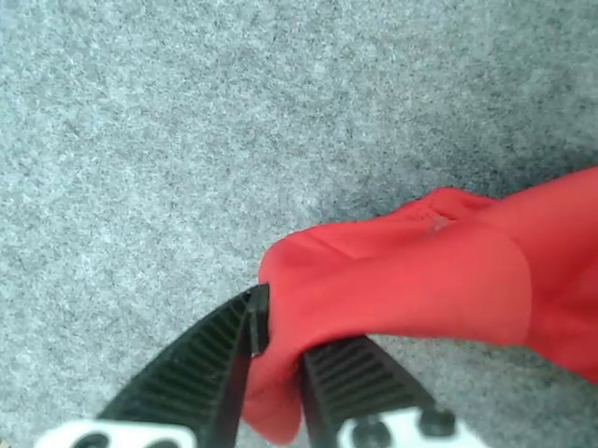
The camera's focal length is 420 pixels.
**Question:** How far is the surface at (195, 214) from where the picture was taken?
**Answer:** That's 19.7cm.

**Question:** Compute the depth of the surface at (30, 140) in camera coordinates.
**Answer:** Looks like 19.6cm.

**Question:** i need the depth for the surface at (187, 279)
**Answer:** The surface at (187, 279) sits about 20.3cm away.

**Question:** In three-dimensional space, how far apart are the surface at (8, 429) and the surface at (30, 140)?
**Answer:** Somewhere around 15.3cm.

**Question:** What distance separates the surface at (423, 411) from the camera?
**Answer:** That's 7.9cm.

